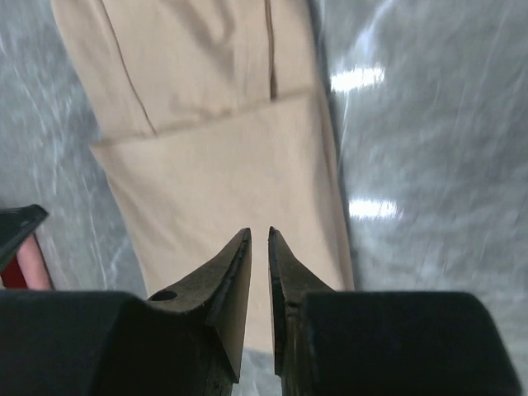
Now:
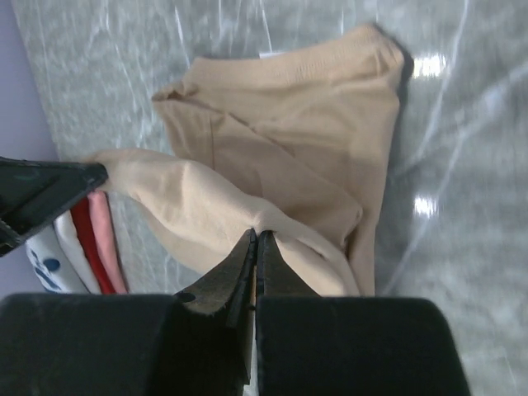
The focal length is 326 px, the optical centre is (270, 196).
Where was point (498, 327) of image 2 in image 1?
[427, 284]
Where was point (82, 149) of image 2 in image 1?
[1, 188]
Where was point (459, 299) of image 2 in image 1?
[385, 263]
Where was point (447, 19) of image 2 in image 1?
out of view
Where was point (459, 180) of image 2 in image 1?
[356, 132]
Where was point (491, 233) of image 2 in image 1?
[397, 182]
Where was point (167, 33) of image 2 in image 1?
[59, 42]
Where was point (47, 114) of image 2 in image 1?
out of view
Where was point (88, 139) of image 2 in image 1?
[5, 175]
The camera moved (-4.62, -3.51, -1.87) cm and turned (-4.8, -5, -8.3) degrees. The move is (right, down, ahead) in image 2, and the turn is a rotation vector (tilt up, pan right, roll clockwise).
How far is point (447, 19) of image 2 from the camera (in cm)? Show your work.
Match in image 1: out of view, so can't triangulate
Depth by eye ~ 18.5 cm
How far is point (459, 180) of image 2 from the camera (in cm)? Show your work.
Match in image 1: (356, 132)
Lens distortion: small
With the camera's turn undone = (356, 132) rotated by (4.8, 5, 8.3) degrees = (400, 117)
Parallax in y = 117 - 180 = -63 px
Pixels from centre = 117 - 196 = -79 px
Depth = (focal length * move down - pixels from centre * move ahead) / parallax = (326 * (-3.51) - (-79) * (-1.87)) / (-63) = (-1144.26 - 147.73) / (-63) = -1291.99 / (-63) = 20.5 cm
